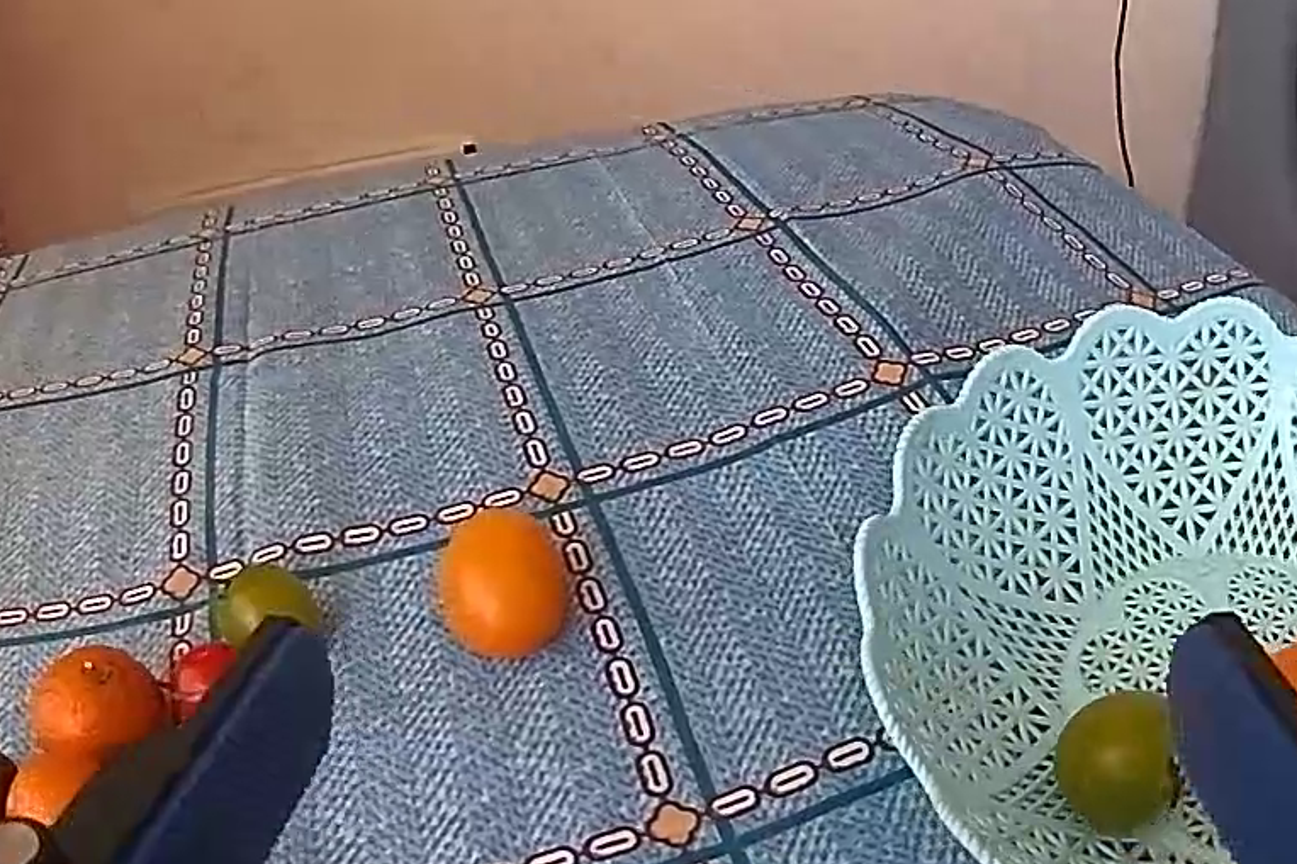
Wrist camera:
Give me the width of the smaller orange at (501, 589), please. Answer in a sentence. It's about 0.036 m across.
